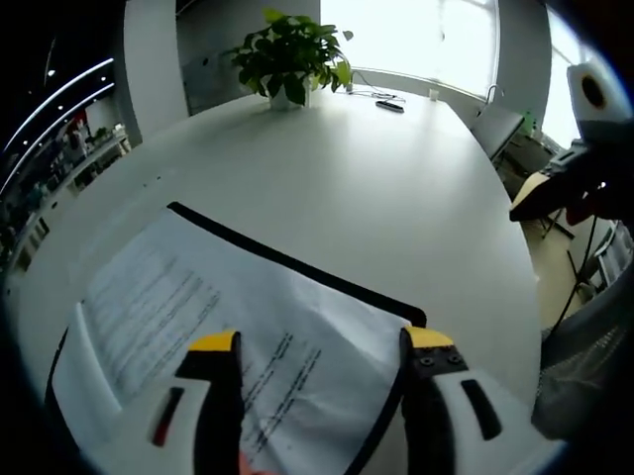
- the surface at column 364, row 359 vs the surface at column 376, row 163, which is further away
Use a full sentence.
- Between the surface at column 376, row 163 and the surface at column 364, row 359, the one that lies farther from the camera is the surface at column 376, row 163.
- is the surface at column 193, row 91 more distant from the lens than the surface at column 454, row 254
- yes
- Guess how far the surface at column 320, row 177 is from the lens. Report lengths in cm. A rough figure will do. Use a full sentence.
- In this image, the depth of the surface at column 320, row 177 is roughly 26 cm.
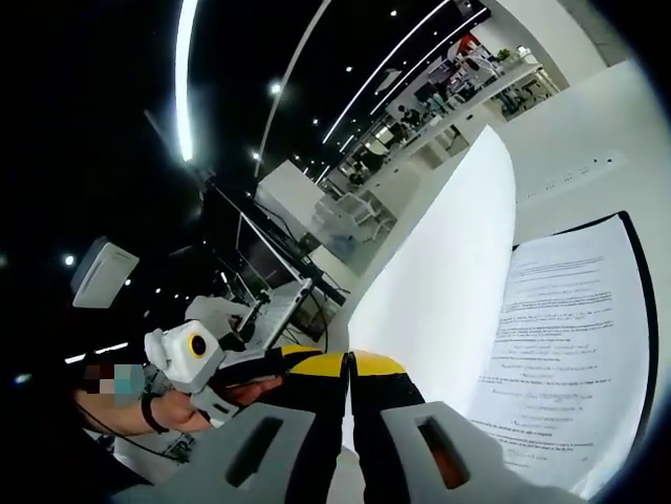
- the surface at column 305, row 202 vs the surface at column 516, row 347, which is further away
Use a full sentence.
- Between the surface at column 516, row 347 and the surface at column 305, row 202, the one that lies farther from the camera is the surface at column 305, row 202.
- is the surface at column 391, row 143 more distant from the lens than the surface at column 392, row 216
- yes
- Guess how far the surface at column 235, row 145 is from the lens. Report lengths in cm. A rough figure will do. Use a full sentence.
- In this image, the depth of the surface at column 235, row 145 is roughly 311 cm.
